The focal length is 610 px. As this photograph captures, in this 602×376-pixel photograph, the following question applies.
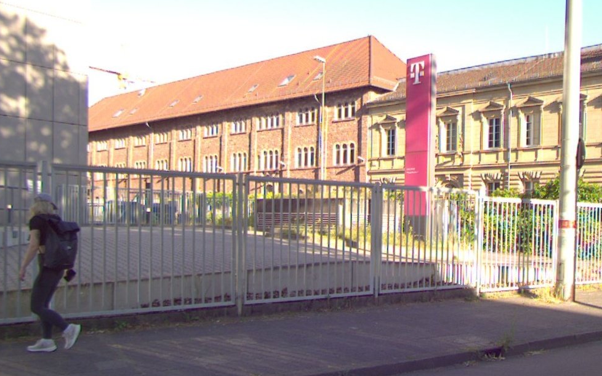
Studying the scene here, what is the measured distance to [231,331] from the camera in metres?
7.70

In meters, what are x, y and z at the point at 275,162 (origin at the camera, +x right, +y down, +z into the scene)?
(-2.19, -2.18, 56.08)

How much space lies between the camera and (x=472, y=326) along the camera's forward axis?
8.37 metres

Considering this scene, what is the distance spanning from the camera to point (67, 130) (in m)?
29.8

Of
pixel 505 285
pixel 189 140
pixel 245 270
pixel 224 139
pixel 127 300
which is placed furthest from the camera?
pixel 189 140

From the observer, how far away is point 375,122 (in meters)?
47.4

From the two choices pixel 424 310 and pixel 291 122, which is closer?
pixel 424 310

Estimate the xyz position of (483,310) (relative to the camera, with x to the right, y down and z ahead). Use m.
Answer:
(2.98, 1.92, 9.63)

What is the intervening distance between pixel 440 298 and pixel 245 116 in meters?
50.3

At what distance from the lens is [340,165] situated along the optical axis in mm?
49931

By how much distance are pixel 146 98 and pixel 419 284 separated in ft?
233

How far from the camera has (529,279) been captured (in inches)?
485

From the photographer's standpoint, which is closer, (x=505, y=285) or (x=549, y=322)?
(x=549, y=322)

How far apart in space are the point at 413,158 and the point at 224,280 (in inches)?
490

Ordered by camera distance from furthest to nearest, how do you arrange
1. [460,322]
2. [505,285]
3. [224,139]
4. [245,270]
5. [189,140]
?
[189,140] > [224,139] > [505,285] > [245,270] > [460,322]

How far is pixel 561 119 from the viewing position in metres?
36.5

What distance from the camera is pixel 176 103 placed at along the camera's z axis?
228 feet

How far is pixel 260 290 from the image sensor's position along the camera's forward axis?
30.7 feet

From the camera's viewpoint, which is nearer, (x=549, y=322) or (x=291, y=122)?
(x=549, y=322)

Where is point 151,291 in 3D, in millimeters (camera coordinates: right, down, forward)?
(-1928, 1301, 8112)

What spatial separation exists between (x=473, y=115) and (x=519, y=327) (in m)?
34.4

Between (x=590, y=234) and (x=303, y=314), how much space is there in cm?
1787

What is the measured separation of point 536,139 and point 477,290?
29.4 metres
